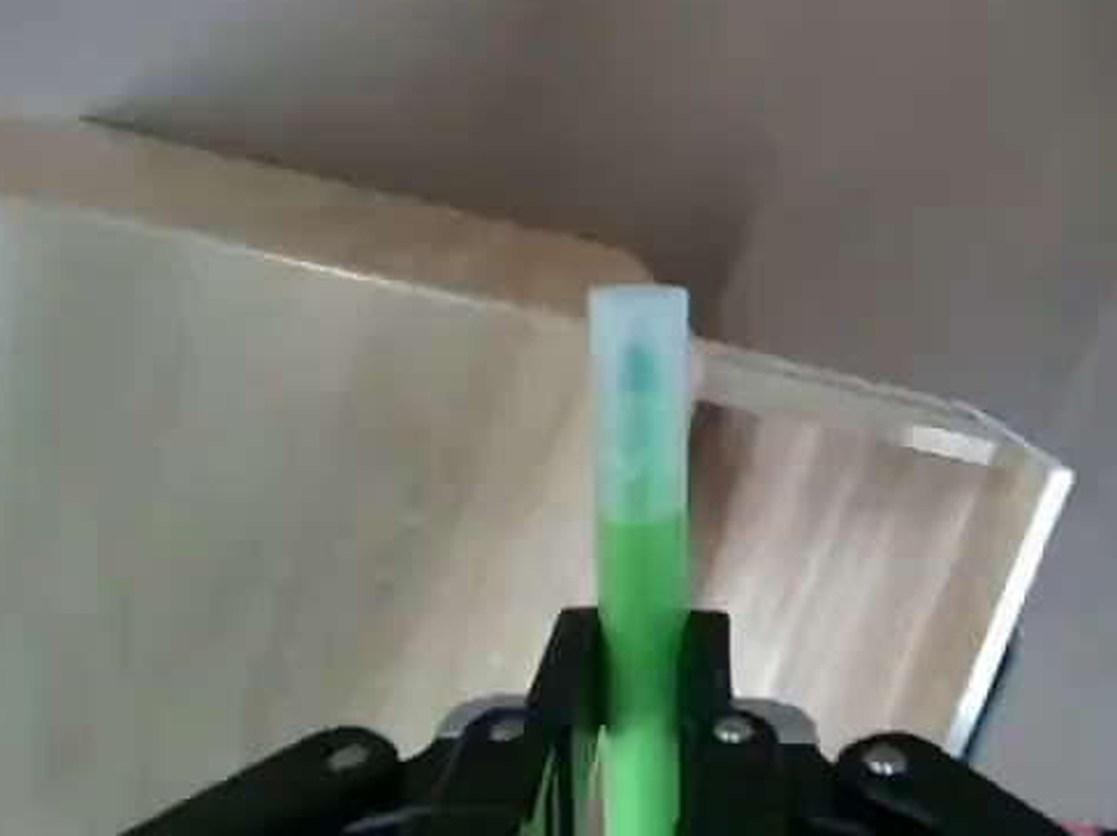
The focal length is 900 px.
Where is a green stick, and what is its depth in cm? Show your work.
Location: (638, 492)
Endpoints: (595, 597), (686, 595)
Apparent size = sqrt((686 - 595)^2 + (597 - 595)^2) = 91 px
True size: about 1.4 cm
Depth = focal length * true size / apparent size = 900 * 1.4 / 91 = 13.8 cm
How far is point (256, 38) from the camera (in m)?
0.402
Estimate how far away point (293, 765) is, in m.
0.101
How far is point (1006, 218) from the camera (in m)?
0.481
